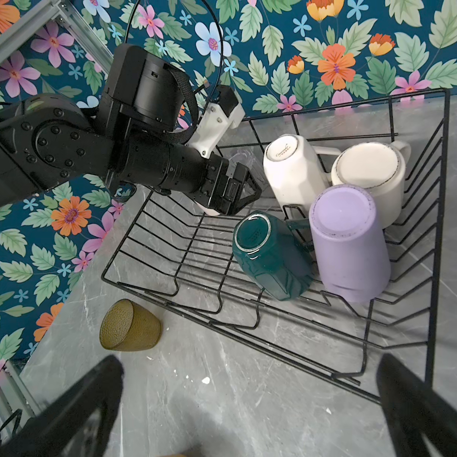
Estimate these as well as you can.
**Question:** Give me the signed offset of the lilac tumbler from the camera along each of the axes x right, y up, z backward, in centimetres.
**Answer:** 10.0, -2.1, -23.6

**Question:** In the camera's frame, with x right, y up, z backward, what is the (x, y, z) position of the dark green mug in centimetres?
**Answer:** 3.4, -3.5, -28.7

